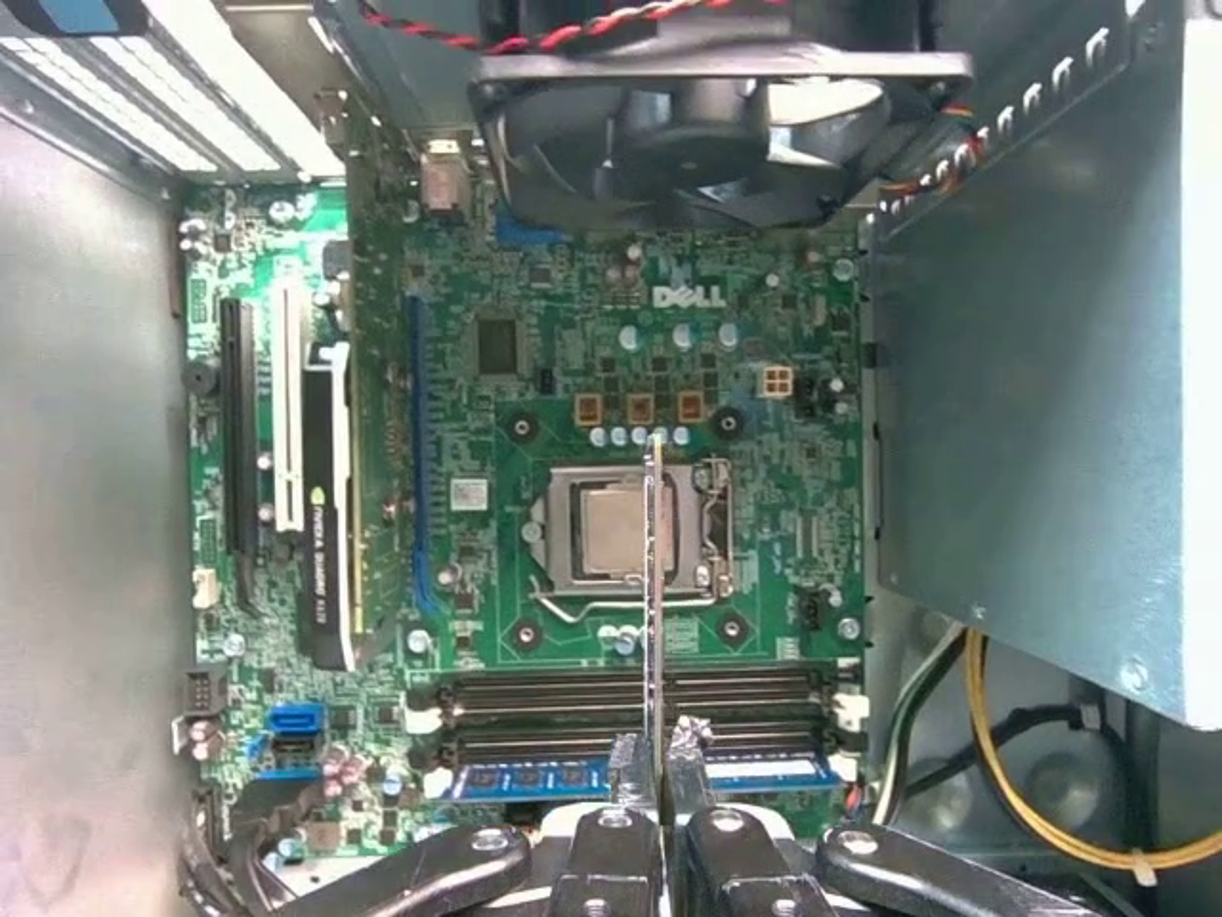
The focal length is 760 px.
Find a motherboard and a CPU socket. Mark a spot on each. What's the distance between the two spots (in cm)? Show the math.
Motherboard: at (434, 383), depth: about 27.4 cm
CPU socket: at (592, 507), depth: about 27.0 cm
Difference across the image: about 7.3 cm
Depth difference = 27.4 - 27.0 = 0.4 cm
Total distance = sqrt(difference across the image^2 + depth difference^2) = sqrt(7.3^2 + 0.4^2) = 7.3 cm
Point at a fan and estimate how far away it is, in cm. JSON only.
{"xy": [701, 123], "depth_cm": 16.0}
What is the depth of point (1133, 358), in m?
0.150
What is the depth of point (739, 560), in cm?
27.8
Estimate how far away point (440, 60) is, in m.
0.190
